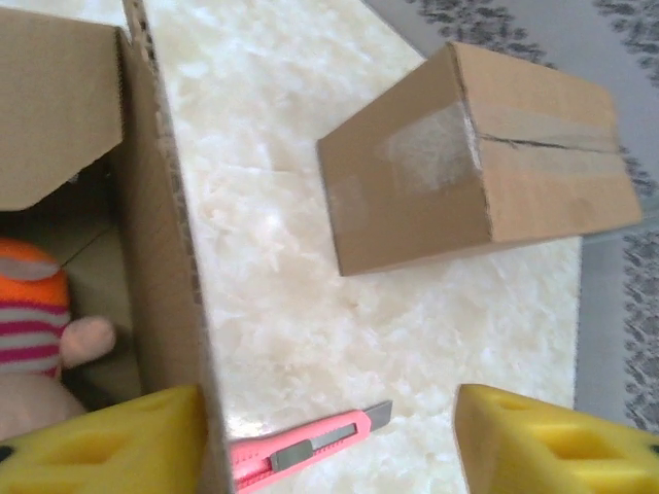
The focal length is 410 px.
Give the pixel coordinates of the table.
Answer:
(309, 206)

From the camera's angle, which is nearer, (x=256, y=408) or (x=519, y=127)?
(x=519, y=127)

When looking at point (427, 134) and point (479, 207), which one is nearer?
point (479, 207)

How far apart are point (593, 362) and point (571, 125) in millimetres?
428

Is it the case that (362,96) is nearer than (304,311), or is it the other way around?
(304,311)

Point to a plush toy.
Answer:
[36,309]

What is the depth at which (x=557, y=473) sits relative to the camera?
0.058 metres

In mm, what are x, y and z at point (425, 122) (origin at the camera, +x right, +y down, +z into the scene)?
(66, -88, 277)

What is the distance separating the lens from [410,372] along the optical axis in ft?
1.307

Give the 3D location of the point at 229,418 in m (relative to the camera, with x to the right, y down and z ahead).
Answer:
(-0.074, 0.123, 0.297)

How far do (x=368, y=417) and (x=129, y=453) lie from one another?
0.319 m

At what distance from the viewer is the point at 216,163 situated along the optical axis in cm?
33.1

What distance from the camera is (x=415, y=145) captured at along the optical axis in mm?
285

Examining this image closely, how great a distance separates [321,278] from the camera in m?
0.365

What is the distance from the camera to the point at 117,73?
5.51 inches

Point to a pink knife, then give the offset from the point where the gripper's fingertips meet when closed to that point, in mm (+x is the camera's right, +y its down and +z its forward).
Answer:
[309,440], offset (-17, 113, 223)

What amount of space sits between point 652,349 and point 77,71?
2.287ft

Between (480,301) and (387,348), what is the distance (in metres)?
0.155

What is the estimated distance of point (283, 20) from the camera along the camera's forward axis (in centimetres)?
40.0

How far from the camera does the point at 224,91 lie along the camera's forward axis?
1.144 ft

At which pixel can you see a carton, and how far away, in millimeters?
(474, 154), 249 millimeters
